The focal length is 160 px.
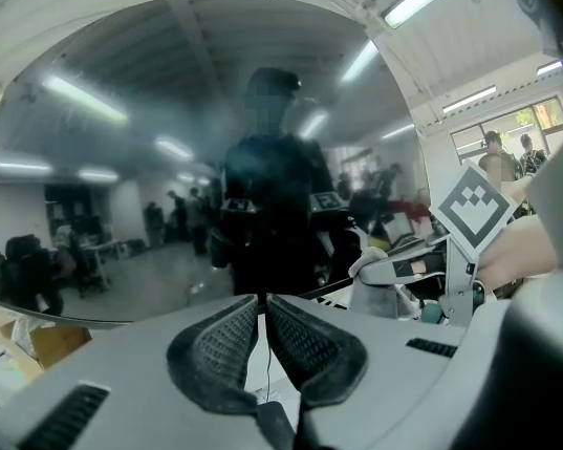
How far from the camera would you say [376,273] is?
0.184 meters

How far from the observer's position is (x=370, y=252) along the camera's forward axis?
203mm

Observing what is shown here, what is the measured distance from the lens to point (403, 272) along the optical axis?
6.12 inches

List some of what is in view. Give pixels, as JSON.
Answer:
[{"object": "screen", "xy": [135, 161]}]

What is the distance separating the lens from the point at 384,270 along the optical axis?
0.175 metres

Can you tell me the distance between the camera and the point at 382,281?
17.8 centimetres
